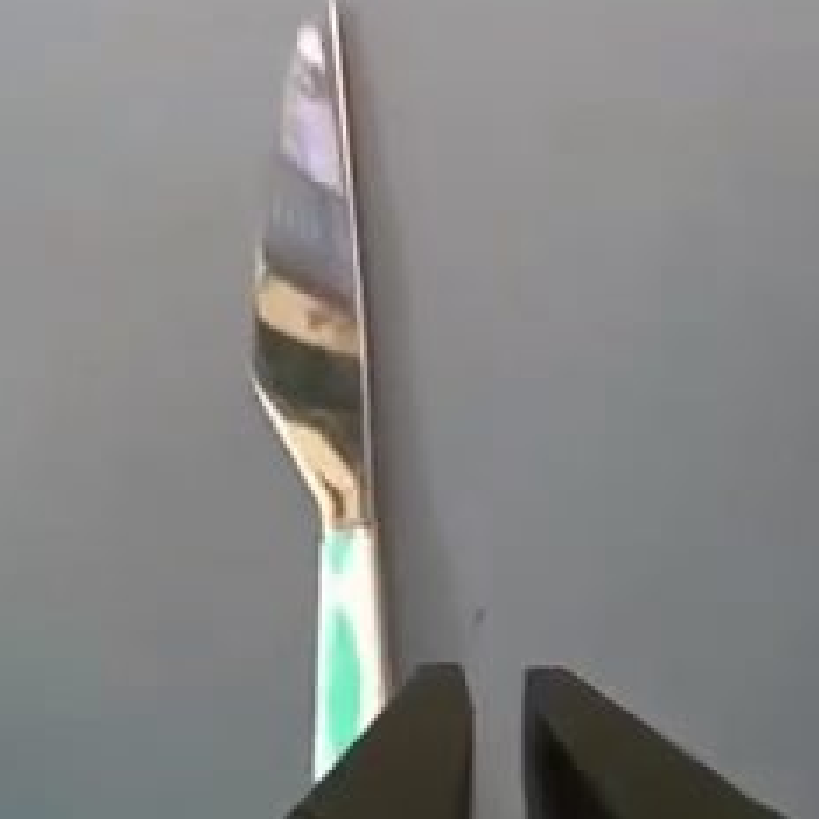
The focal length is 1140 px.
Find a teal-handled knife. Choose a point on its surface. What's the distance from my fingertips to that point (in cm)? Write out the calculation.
Where the fingertips would meet: pixel (496, 713), depth ≈ 11.0 cm
Teal-handled knife: pixel (306, 365), depth ≈ 16.4 cm
Ahead = object depth - fingertip depth = 16.4 - 11.0 = 5.4 cm
Right of the fingertips ≈ -2.2 cm
Down from the fingertips ≈ -4.1 cm
Total distance = √(ahead² + right² + down²) = √(5.4² + (-2.2)² + (-4.1)²) = 7.1 cm
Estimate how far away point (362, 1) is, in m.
0.205
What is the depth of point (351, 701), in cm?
13.9
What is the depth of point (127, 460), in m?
0.163
